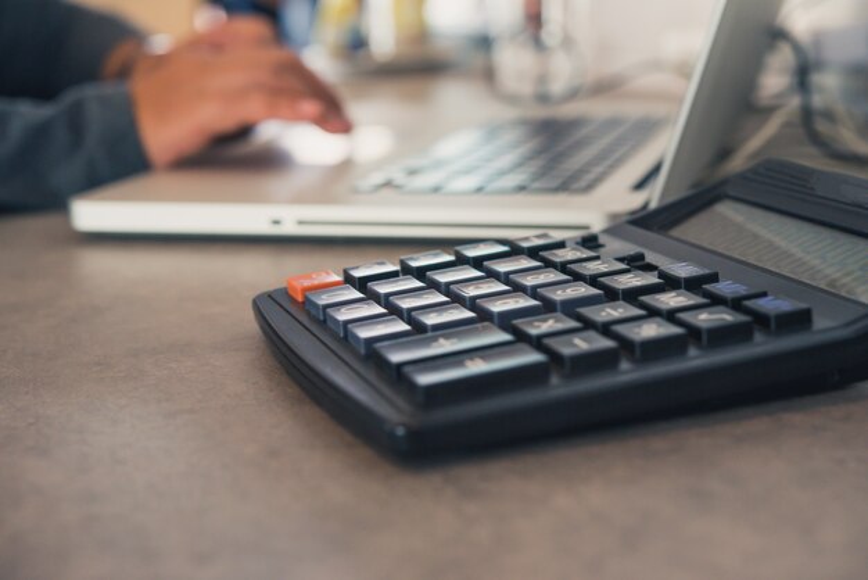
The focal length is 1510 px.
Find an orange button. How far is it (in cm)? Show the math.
Position in the image: (311, 283)
Edges: (287, 289), (340, 276)
Apparent size = sqrt((340 - 287)**2 + (289 - 276)**2) = 55 px
Actual size ~ 1.4 cm
Distance = focal length * actual size / apparent size = 1510 * 1.4 / 55 = 38.4 cm
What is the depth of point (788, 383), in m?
0.345
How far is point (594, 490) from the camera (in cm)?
31.4
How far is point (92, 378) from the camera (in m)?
0.381
